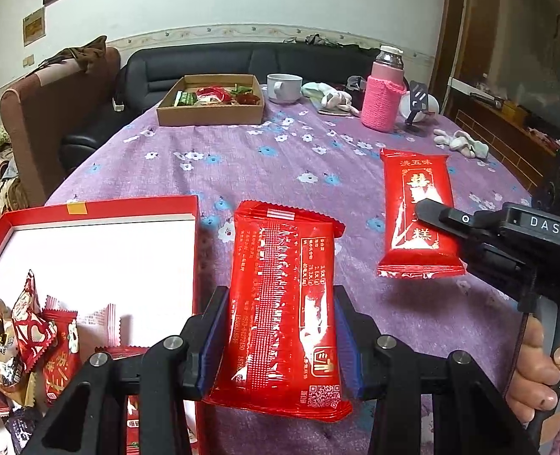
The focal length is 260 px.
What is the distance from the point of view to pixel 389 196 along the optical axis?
186 millimetres

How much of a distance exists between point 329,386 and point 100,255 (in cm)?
21.1

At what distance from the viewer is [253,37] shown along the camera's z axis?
53.45 inches

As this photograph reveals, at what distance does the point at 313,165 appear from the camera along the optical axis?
351 millimetres

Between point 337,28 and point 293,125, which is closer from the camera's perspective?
point 293,125

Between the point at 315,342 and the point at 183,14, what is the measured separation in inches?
75.00

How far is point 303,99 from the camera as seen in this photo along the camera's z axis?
1.984ft

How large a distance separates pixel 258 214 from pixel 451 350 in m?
0.19

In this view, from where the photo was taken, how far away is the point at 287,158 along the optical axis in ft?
1.19

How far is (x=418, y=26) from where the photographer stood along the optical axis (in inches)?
50.79

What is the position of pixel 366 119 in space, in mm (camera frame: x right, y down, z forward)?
(180, -225, 495)

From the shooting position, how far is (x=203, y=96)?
20.93 inches

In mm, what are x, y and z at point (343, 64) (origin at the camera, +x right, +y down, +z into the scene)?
(386, -985, 1341)

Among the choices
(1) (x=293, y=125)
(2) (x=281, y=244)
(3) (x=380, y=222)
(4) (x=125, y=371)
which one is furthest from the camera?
(1) (x=293, y=125)

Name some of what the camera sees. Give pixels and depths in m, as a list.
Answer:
- glossy red foil packet (286, 310): 0.102 m
- counter (292, 157): 0.365 m
- pink knitted sleeve (381, 97): 0.445 m

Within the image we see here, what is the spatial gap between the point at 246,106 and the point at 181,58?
3.993 ft

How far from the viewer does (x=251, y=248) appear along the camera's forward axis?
0.12m

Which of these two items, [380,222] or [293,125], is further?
[293,125]
